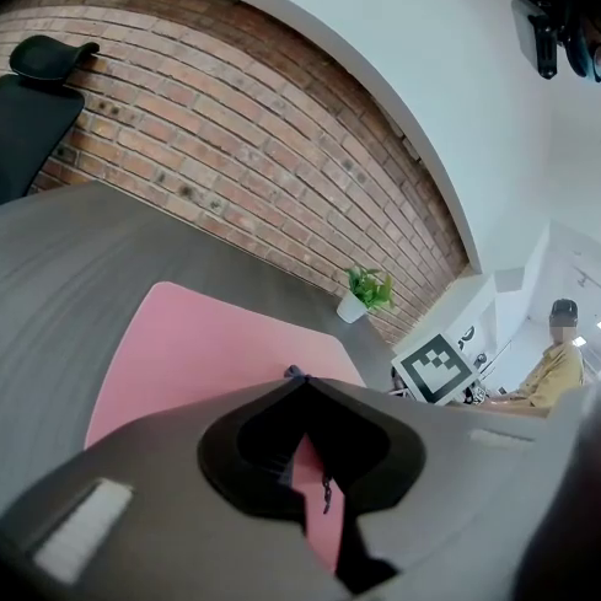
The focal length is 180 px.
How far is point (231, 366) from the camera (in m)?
0.234
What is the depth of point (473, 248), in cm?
82.2
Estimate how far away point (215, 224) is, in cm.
54.0
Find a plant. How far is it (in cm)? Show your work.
Position in the image: (373, 291)
Edge pixels: (350, 288), (391, 286)
Size in pixels = √((391 - 350)² + (288 - 286)²) = 41 px
True size ≈ 14.8 cm
Distance = focal length × true size / size in pixels = 180 × 14.8 / 41 = 65.0 cm
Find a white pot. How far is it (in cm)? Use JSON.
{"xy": [350, 309], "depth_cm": 64.0}
